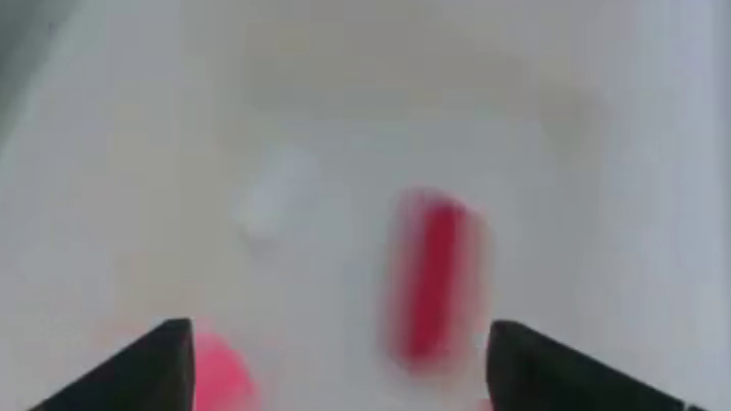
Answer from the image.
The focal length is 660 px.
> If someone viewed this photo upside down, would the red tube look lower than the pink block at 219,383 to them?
Yes.
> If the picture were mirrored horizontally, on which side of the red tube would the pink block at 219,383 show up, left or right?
Right.
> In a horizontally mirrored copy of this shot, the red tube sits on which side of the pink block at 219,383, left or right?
Left.
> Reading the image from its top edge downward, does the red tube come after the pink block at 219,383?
No.
